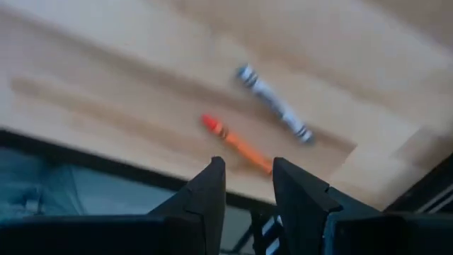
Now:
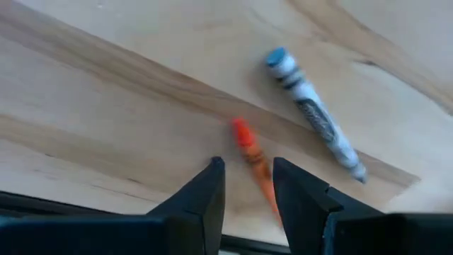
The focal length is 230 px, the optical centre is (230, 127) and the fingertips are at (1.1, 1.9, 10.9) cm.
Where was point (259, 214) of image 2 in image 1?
[242, 173]
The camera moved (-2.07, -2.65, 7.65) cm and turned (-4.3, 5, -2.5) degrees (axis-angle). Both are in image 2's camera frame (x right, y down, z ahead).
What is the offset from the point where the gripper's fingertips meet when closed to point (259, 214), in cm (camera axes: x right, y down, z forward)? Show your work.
Same point in image 1: (242, 173)
Lens distortion: small
With the camera's turn undone = (242, 173) rotated by (4.3, -5, 2.5) degrees = (220, 155)
Shift in y = 155 − 214 = -59 px
Pixels from centre = 155 − 127 = 28 px
Depth = (focal length × move down − pixels from centre × move ahead) ÷ shift = (230 × (-2.65) − 28 × 7.65) ÷ (-59) = (-609.5 − 214.2) ÷ (-59) = -823.7 ÷ (-59) = 14.0 cm
Right of the camera = (x − centre x) × depth ÷ focal length = (259 − 230) × 14.0 ÷ 230 = 1.8 cm
Down from the camera = (y − centre y) × depth ÷ focal length = (214 − 127) × 14.0 ÷ 230 = 5.3 cm
Offset = (right, down, depth) − fingertips = (1.8, 5.3, 14.0) − (1.1, 1.9, 10.9) = (0.7, 3.4, 3.1) cm
Between the fingers? no
